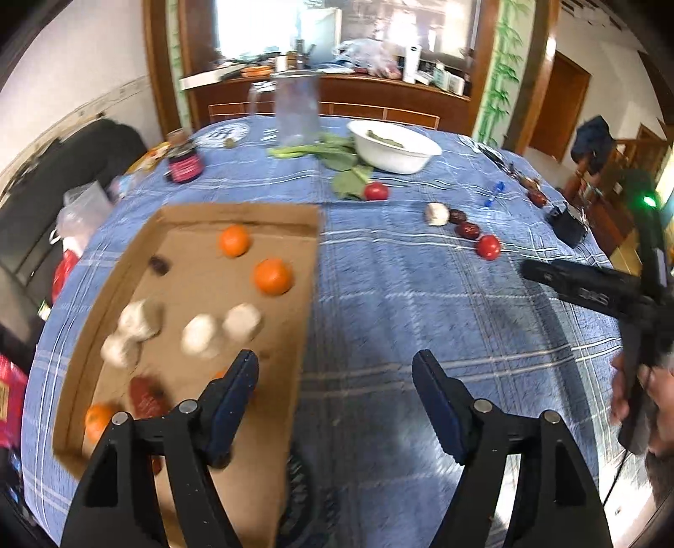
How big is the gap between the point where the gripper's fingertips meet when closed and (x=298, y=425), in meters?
0.077

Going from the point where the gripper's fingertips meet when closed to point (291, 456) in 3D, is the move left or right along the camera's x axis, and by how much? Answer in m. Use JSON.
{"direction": "left", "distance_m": 0.030}

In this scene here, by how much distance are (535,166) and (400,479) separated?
4030 millimetres

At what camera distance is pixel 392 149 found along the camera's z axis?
0.319 metres

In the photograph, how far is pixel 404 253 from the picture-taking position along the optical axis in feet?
0.875

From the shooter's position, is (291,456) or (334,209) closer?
(291,456)

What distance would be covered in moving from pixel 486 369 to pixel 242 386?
0.651 ft

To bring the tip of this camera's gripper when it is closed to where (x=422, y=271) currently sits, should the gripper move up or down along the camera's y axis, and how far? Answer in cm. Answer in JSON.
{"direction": "up", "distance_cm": 4.7}

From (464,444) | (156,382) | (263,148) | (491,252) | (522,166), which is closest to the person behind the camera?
(464,444)

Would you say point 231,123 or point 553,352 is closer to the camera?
point 553,352

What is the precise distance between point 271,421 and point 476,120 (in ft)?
3.552

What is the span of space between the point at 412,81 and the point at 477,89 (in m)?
0.246

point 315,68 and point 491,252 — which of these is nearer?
point 491,252

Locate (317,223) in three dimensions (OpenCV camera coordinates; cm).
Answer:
(-1.8, -6.1, 25.4)

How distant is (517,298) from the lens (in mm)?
238

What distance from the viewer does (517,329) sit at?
0.703 feet

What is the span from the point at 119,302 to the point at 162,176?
27.7cm

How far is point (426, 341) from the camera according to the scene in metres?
0.206

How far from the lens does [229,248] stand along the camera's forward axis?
0.238 meters

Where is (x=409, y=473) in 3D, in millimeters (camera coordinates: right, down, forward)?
(51, 131, 139)

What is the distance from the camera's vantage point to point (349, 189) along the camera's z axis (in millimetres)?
331

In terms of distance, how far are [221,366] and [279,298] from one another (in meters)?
0.078

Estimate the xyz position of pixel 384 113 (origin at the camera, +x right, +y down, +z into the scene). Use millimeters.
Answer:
(178, -620, 783)

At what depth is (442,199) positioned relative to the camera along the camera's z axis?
0.338 meters

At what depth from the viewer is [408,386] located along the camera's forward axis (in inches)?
7.14

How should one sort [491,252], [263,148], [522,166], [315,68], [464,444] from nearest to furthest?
[464,444], [491,252], [263,148], [522,166], [315,68]

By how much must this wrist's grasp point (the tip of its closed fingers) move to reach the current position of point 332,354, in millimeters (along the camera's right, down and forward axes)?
(-2, 20, 66)
